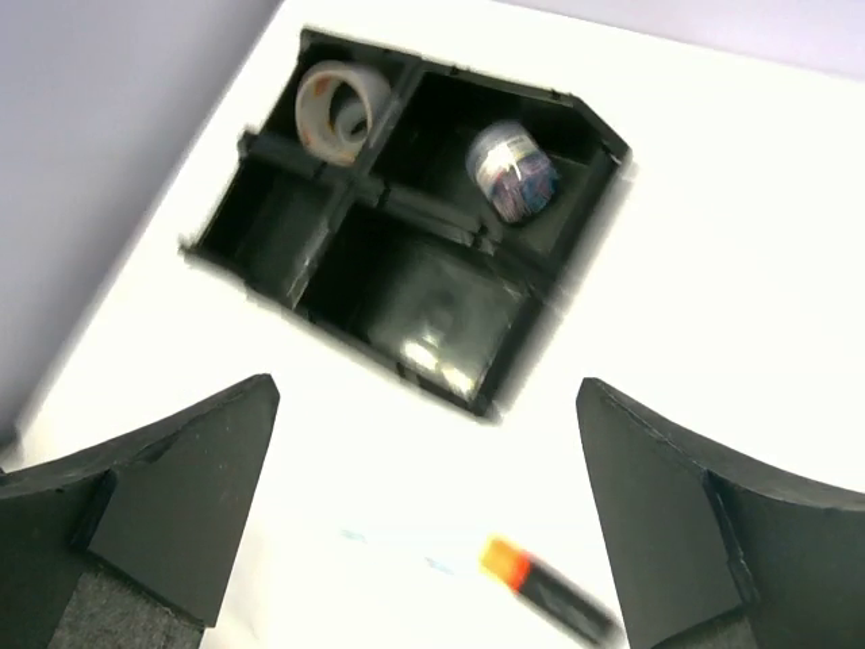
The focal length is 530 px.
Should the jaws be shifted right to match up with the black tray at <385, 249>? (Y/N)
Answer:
N
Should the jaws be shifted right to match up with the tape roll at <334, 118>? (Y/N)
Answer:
N
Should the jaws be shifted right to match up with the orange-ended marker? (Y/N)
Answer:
Y
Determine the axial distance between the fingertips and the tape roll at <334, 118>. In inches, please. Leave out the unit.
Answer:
16.2
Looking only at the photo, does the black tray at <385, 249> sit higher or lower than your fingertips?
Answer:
higher
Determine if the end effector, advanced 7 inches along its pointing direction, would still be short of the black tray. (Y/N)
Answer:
Y
